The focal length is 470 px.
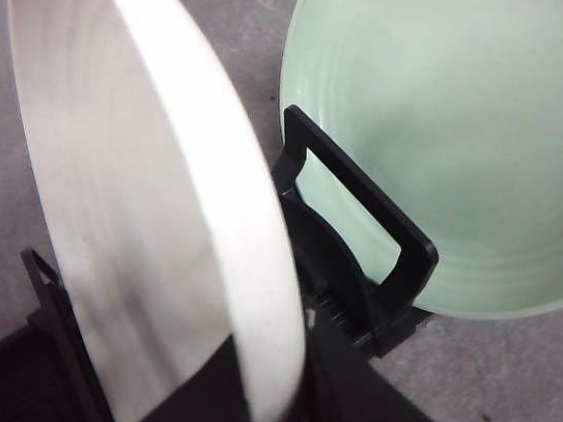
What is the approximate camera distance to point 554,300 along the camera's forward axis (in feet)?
0.614

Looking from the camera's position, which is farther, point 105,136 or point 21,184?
point 21,184

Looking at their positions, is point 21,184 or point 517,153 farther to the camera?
point 21,184

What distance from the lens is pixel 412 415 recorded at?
77mm

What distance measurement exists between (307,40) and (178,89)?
0.200m

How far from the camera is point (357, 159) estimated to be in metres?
0.274

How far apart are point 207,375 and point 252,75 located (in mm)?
303

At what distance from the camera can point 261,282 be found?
83 millimetres

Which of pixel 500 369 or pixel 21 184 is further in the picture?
pixel 21 184

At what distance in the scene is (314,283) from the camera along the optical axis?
0.252 meters

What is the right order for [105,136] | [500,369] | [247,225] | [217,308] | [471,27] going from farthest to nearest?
[500,369]
[471,27]
[105,136]
[217,308]
[247,225]

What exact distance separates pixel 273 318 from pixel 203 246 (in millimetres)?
80

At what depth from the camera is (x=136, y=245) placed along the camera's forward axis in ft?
0.680

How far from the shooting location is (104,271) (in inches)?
8.98

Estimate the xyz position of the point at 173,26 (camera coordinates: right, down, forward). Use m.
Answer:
(-0.021, -0.036, 0.091)

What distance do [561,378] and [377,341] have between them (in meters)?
0.093

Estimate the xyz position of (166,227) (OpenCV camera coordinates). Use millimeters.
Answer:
(-44, 6, 180)

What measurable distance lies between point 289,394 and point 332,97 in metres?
0.215

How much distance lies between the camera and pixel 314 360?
96 millimetres

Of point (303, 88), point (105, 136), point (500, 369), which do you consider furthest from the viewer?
point (303, 88)

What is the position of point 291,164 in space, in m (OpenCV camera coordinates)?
(0.006, -0.026, 0.264)

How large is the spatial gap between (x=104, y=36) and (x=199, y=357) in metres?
0.116

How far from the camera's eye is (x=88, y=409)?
175mm
